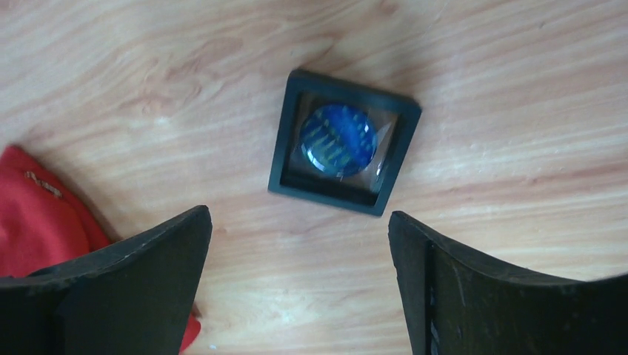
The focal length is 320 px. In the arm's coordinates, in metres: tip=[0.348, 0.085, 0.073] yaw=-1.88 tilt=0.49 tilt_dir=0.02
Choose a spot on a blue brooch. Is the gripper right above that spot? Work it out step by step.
Blue brooch: at (336, 134)
Where the gripper would land: (315, 172)
Offset right in the image ≈ 0.013 m
Offset up in the image ≈ 0.026 m
Image right, in the arm's axes = (cos(yaw), sin(yaw)) = (cos(-1.88), sin(-1.88)) = (-0.304, -0.953)
Image up, in the arm's axes = (-sin(yaw), cos(yaw)) = (0.953, -0.304)
Move = offset right × image right + offset up × image up = 0.013 × (-0.304, -0.953) + 0.026 × (0.953, -0.304) = (0.021, -0.020) m
New position = tip + move = (0.348, 0.085) + (0.021, -0.020) = (0.369, 0.065) m
Length of the move = √(0.021² + (-0.020)²) = 0.029 m
Lined up (within 0.02 m)? 0.029 ≥ 0.02, so no
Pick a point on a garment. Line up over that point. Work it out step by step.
Garment: at (51, 231)
Where the gripper would land: (315, 172)
Offset right in the image ≈ -0.179 m
Offset up in the image ≈ -0.044 m
Image right, in the arm's axes = (cos(yaw), sin(yaw)) = (cos(-1.88), sin(-1.88)) = (-0.304, -0.953)
Image up, in the arm's axes = (-sin(yaw), cos(yaw)) = (0.953, -0.304)
Move = offset right × image right + offset up × image up = -0.179 × (-0.304, -0.953) + (-0.044) × (0.953, -0.304) = (0.012, 0.184) m
New position = tip + move = (0.348, 0.085) + (0.012, 0.184) = (0.360, 0.269) m
Length of the move = √(0.012² + 0.184²) = 0.184 m
Lined up to begin with (within 0.02 m)? 0.184 ≥ 0.02, so no
